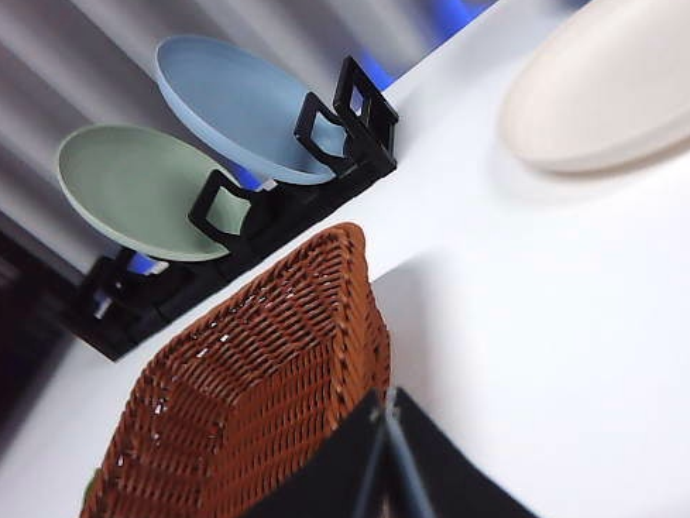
(1) Where along the depth axis is the spot at pixel (287, 424), counting from the camera (mm)? Use a full sentence.
Solution: The depth at the spot at pixel (287, 424) is 374 mm.
(2) Where along the depth axis is the spot at pixel (682, 41), counting from the camera (mm)? Use a full sentence.
Solution: The depth at the spot at pixel (682, 41) is 382 mm.
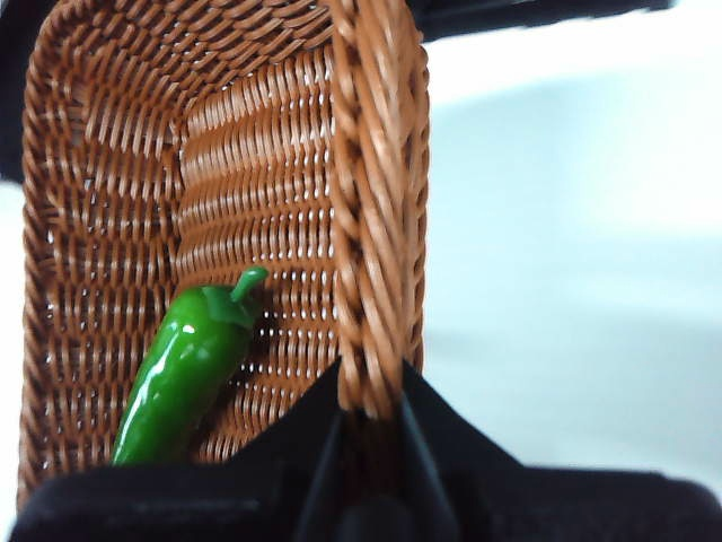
(3) Where along the depth axis is the spot at pixel (575, 51), counting from the camera (mm)? Use a full sentence.
Solution: The depth at the spot at pixel (575, 51) is 345 mm.
(4) Where along the depth axis is the spot at pixel (417, 193), counting from the camera (mm)? Use a full sentence.
Solution: The depth at the spot at pixel (417, 193) is 126 mm.
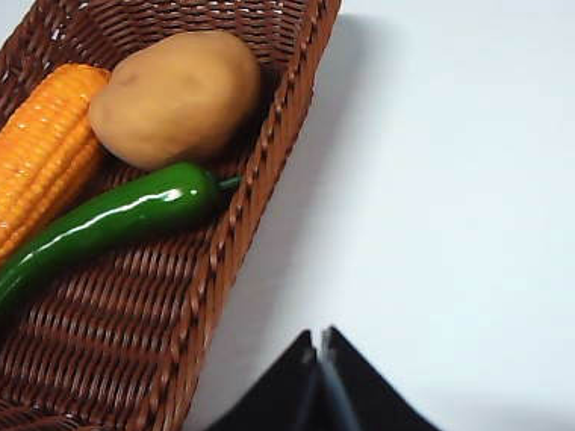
(5) Where along the depth axis is the spot at pixel (149, 50), counting from the camera (mm)? Use a full sentence.
Solution: The depth at the spot at pixel (149, 50) is 348 mm.
(6) Where along the depth axis is the spot at pixel (494, 325), counting from the camera (mm)? Use a full sentence.
Solution: The depth at the spot at pixel (494, 325) is 297 mm.
